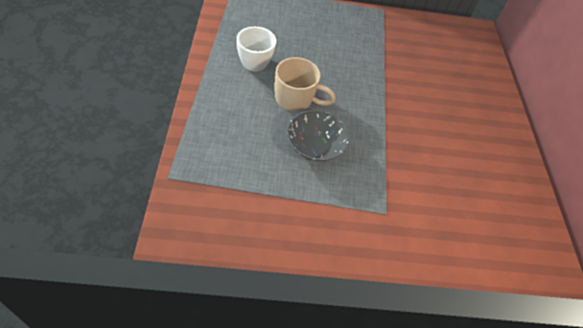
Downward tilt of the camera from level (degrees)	56
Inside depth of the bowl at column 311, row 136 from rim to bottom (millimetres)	37
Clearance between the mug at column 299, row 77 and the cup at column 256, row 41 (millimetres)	42
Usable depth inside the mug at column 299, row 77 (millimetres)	69
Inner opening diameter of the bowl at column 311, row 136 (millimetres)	110
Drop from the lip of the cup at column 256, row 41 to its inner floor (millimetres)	59
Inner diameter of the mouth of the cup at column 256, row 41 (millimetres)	73
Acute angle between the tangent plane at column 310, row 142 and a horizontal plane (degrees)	0
